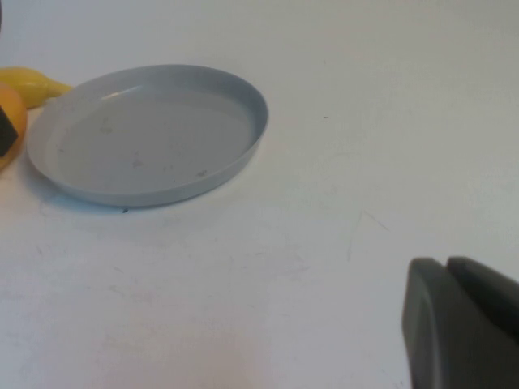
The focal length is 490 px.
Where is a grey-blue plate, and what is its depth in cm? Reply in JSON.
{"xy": [147, 134], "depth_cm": 41.9}
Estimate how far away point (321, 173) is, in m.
0.380
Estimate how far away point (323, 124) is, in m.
0.433
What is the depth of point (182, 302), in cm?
29.0
